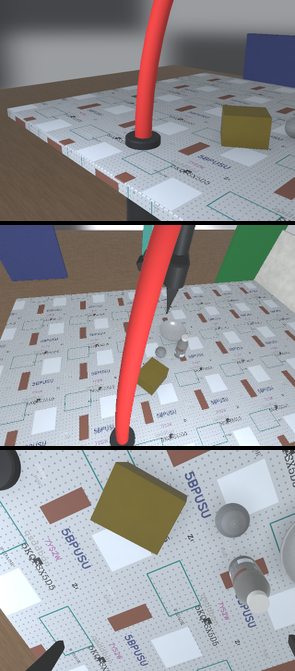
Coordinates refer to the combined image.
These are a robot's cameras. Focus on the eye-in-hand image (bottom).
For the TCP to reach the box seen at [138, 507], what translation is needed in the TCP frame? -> left by 0.069 m / up by 0.011 m / forward by 0.298 m
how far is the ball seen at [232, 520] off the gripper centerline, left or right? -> right by 0.070 m
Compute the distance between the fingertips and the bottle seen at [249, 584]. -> 0.302 m
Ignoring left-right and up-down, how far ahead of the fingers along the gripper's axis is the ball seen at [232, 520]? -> 0.323 m
